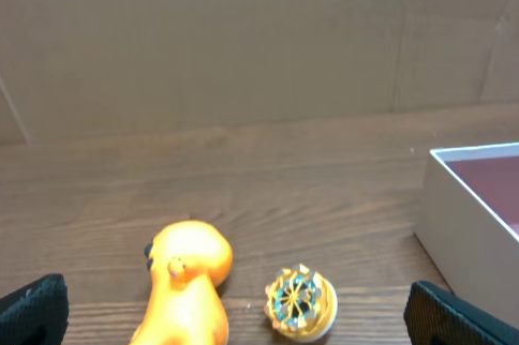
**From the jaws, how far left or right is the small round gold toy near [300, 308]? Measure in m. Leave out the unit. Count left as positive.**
-0.044

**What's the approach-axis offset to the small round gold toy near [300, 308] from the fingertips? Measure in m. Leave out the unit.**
0.106

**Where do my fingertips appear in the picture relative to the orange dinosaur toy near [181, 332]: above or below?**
above

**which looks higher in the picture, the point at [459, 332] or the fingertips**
the fingertips

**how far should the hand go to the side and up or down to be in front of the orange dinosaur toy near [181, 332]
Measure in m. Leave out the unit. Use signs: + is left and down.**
(0.033, 0.103)

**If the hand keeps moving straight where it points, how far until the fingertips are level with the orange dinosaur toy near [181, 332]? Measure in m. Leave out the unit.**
0.069

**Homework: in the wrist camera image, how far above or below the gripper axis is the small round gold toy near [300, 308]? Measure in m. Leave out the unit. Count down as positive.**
0.124

